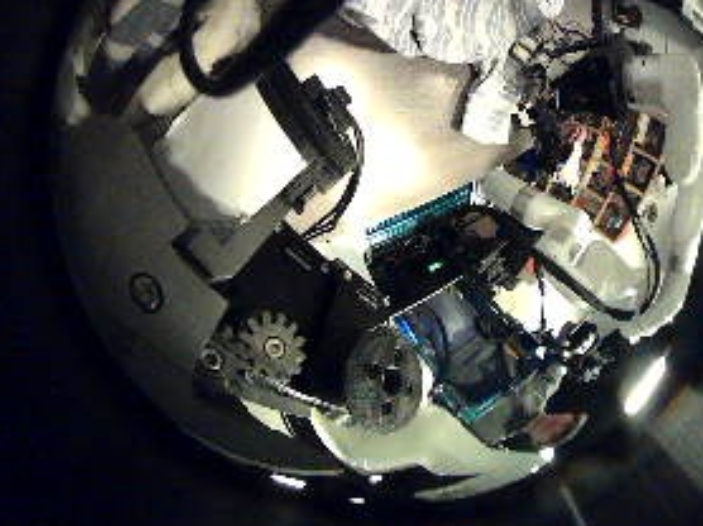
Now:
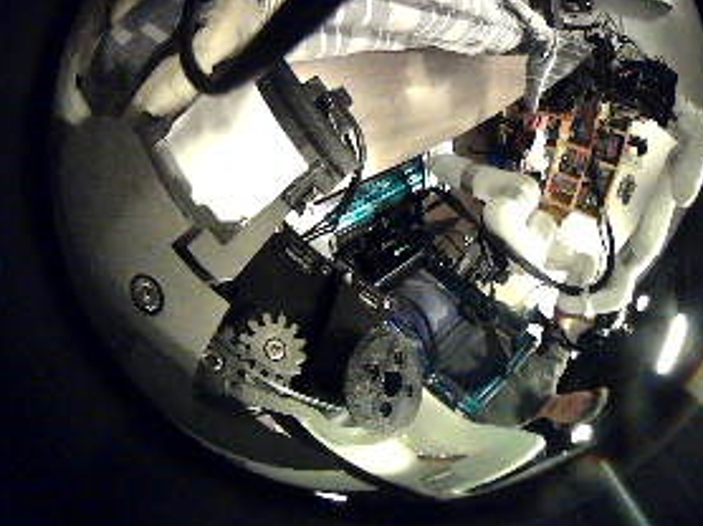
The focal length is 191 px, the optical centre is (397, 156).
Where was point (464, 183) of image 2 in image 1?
[516, 202]
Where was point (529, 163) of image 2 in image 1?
[562, 176]
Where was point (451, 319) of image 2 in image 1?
[466, 332]
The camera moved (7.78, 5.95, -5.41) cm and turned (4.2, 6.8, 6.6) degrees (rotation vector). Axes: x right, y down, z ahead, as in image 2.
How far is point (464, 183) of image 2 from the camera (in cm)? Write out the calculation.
Same point in image 1: (516, 202)
Lens distortion: too large to triangulate
Estimated depth ≈ 50.6 cm
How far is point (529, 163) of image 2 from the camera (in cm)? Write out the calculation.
Same point in image 1: (562, 176)
Lens distortion: too large to triangulate
Estimated depth ≈ 144.8 cm
